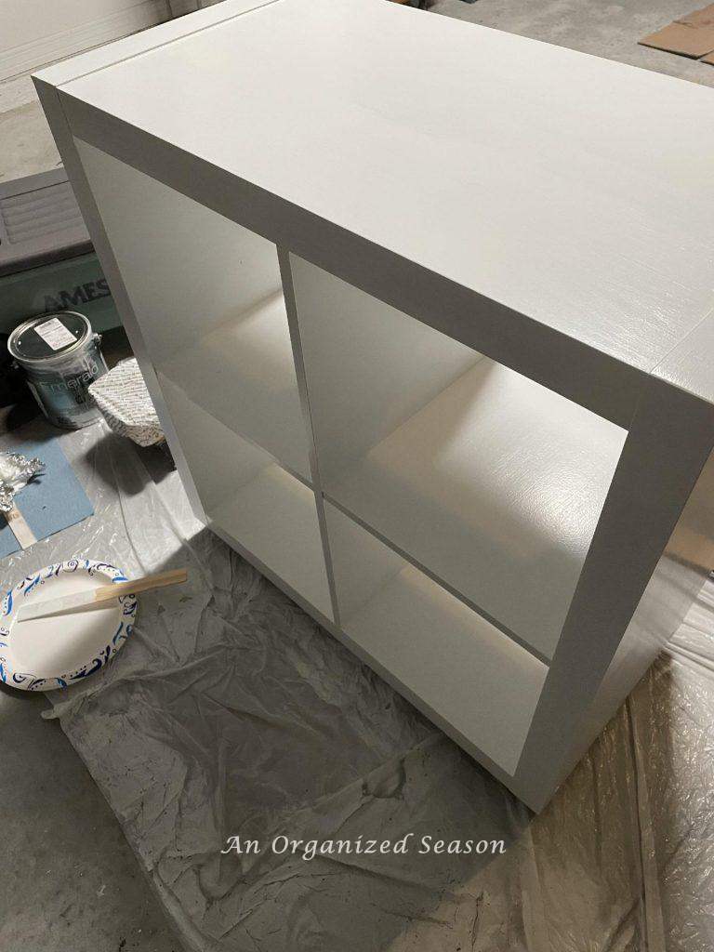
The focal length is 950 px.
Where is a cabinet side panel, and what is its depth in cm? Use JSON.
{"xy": [112, 276], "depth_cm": 133.0}
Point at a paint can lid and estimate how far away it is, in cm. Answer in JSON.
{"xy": [48, 336], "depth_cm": 187.9}
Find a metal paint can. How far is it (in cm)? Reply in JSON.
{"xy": [60, 365], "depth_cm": 184.9}
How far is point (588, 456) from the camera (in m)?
1.252
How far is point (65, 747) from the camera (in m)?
1.526
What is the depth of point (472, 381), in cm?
134.1
